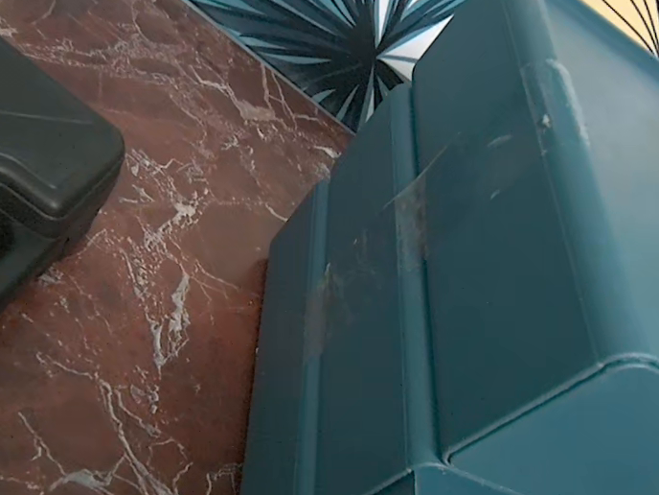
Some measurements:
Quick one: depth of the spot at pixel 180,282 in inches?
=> 15.1 inches.
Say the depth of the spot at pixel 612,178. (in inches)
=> 8.7 inches.
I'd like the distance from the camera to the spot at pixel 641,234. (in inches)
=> 8.3 inches.
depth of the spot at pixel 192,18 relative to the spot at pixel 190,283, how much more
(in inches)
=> 5.9 inches.
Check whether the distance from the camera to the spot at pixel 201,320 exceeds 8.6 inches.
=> Yes.
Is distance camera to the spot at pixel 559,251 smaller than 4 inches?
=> No.
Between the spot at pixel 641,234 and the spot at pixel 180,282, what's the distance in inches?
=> 10.0 inches.
